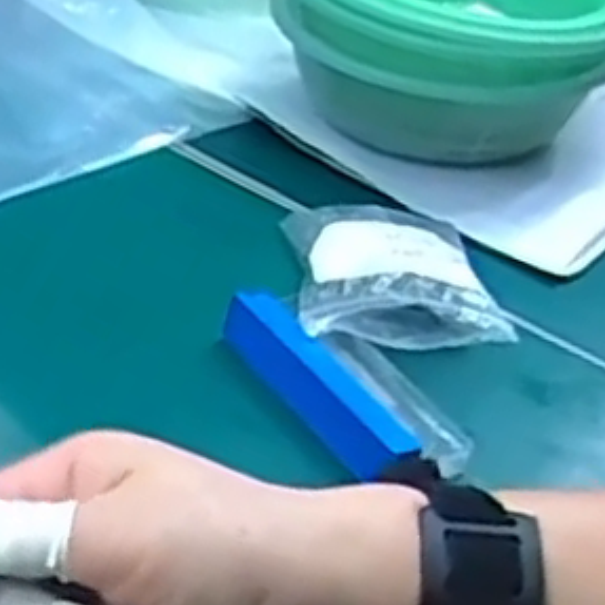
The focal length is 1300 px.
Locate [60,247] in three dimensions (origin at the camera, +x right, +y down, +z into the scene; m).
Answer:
(-0.114, -0.026, 0.605)

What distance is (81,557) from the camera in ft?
1.155

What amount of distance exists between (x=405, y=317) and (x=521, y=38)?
0.170 meters

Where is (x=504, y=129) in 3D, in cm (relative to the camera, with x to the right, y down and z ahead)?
(10.2, -8.8, 67.3)

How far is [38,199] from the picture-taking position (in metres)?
0.627

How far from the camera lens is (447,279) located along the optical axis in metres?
0.561

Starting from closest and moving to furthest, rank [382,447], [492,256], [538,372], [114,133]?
[382,447]
[538,372]
[492,256]
[114,133]

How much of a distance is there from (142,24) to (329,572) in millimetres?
473

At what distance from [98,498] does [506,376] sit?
243 millimetres

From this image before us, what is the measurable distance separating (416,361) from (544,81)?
18.2cm

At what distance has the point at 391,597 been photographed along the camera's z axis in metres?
0.370

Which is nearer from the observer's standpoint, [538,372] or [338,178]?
[538,372]

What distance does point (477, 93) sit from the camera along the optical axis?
0.642 m

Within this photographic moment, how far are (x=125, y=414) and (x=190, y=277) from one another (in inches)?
3.66

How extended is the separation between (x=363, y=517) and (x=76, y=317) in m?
0.235

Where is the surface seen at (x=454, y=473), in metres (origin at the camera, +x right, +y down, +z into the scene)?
(0.058, 0.065, 0.506)

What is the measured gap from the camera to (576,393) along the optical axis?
55.7 centimetres

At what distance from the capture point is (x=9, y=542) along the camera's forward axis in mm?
348

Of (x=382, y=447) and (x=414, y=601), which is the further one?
(x=382, y=447)

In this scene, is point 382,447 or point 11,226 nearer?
point 382,447

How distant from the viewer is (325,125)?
0.701 m

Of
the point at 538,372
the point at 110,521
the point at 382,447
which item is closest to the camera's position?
the point at 110,521

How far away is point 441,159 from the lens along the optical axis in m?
0.693
